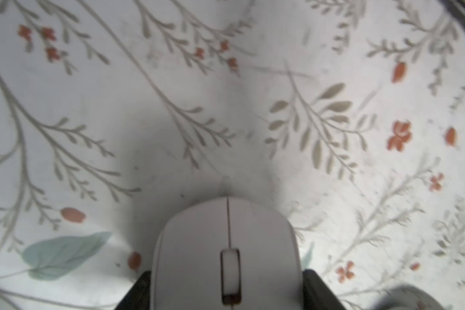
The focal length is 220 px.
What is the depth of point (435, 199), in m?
0.14
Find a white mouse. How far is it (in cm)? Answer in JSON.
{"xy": [214, 307], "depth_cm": 7.3}
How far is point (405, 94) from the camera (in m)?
0.11
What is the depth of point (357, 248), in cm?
13.0
